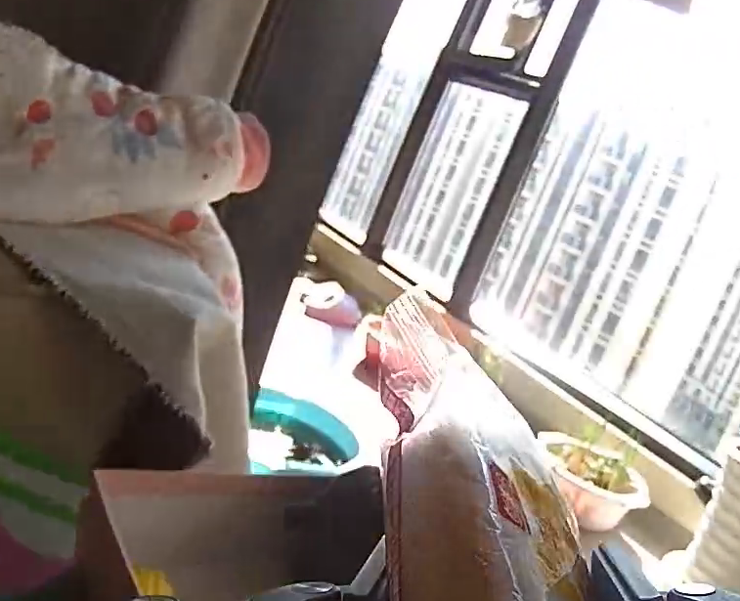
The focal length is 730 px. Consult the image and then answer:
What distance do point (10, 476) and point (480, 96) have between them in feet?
9.81

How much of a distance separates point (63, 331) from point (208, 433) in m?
0.12

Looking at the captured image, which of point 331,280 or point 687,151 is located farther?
point 331,280

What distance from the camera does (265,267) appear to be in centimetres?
113.3

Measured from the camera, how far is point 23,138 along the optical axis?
47.9 centimetres

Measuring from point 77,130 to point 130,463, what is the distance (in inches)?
9.52

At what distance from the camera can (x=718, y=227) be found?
2.20 m

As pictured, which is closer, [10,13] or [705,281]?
[10,13]

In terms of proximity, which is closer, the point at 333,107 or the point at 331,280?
the point at 333,107

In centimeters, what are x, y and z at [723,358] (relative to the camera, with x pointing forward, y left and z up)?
(214.1, -112.5, -17.0)

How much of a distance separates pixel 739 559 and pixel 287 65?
1429 mm

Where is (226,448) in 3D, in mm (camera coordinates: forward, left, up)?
(526, 108, -106)

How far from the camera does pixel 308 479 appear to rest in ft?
1.37

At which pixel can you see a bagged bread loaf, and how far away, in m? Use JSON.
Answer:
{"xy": [488, 557], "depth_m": 0.101}

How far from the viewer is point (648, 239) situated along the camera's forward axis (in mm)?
2408

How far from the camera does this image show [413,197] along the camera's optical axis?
3.44 metres

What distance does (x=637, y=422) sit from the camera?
221.7 centimetres

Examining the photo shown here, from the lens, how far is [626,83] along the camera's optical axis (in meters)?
2.54
